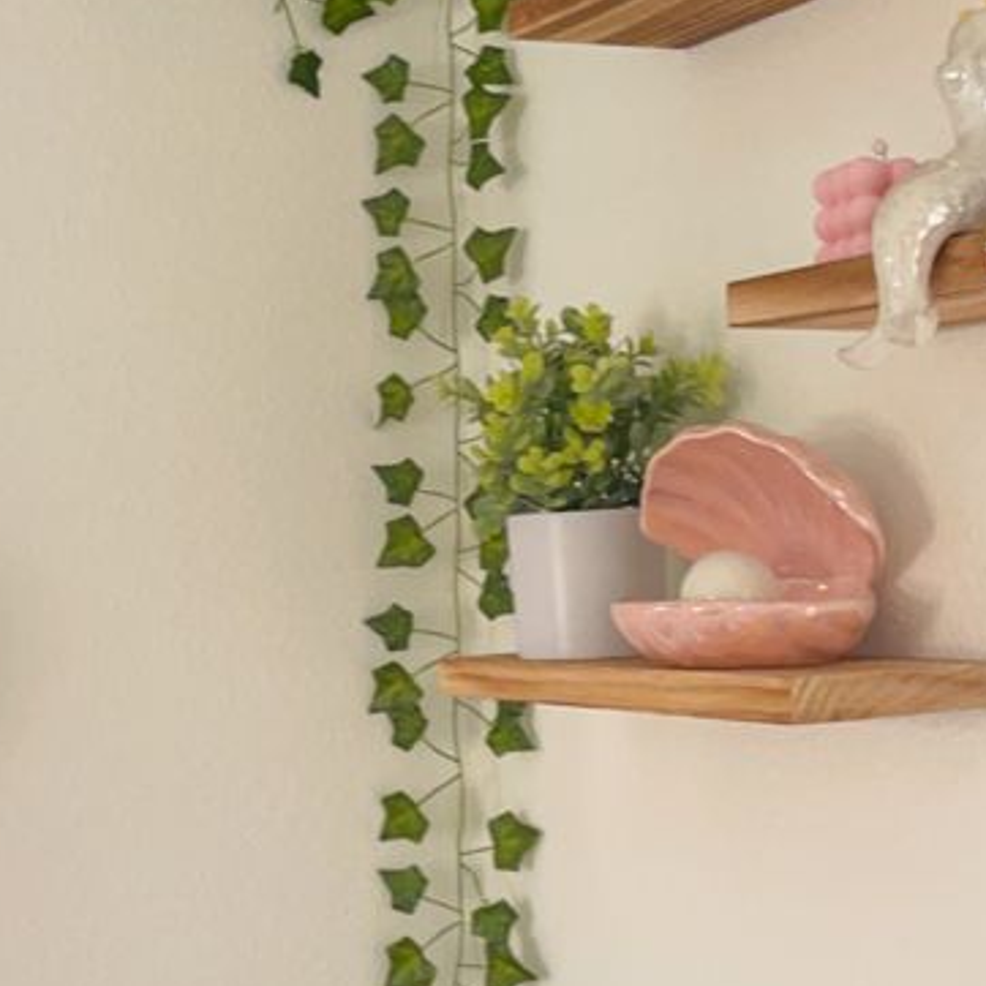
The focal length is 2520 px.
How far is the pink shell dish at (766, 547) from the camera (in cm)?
136.1
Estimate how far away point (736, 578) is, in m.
1.382
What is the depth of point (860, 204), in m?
1.257
